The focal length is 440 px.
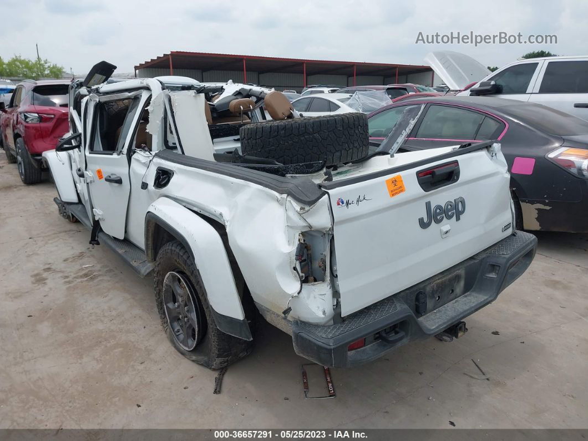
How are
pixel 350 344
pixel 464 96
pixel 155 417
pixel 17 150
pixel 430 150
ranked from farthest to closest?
pixel 17 150 > pixel 464 96 > pixel 430 150 > pixel 155 417 > pixel 350 344

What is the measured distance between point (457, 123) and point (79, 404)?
4.39 meters

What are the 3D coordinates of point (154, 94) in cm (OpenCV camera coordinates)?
(-102, -93, 325)

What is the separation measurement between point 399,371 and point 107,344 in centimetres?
208

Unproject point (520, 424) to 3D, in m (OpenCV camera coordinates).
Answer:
(1.21, 1.09, 2.38)

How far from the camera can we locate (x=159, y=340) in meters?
3.28

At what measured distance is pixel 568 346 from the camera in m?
3.05

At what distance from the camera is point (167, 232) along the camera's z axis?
2969 mm

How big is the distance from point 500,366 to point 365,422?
1064 millimetres

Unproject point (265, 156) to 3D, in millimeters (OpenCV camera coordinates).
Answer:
(-185, -413, 2863)

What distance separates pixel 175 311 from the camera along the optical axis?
3025 mm

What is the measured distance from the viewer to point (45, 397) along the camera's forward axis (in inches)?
106

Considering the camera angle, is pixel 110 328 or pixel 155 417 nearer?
pixel 155 417

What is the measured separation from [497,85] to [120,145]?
6.12 meters

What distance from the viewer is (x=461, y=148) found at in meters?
2.77

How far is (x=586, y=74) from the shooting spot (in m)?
6.54

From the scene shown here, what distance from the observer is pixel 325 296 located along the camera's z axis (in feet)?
6.77

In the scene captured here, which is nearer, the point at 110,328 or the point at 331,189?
the point at 331,189

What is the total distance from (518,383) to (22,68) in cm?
8199

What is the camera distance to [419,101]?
5262 millimetres

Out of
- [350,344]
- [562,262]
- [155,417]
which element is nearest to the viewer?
[350,344]

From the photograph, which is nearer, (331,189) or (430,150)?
(331,189)

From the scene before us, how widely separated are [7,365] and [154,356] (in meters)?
0.98
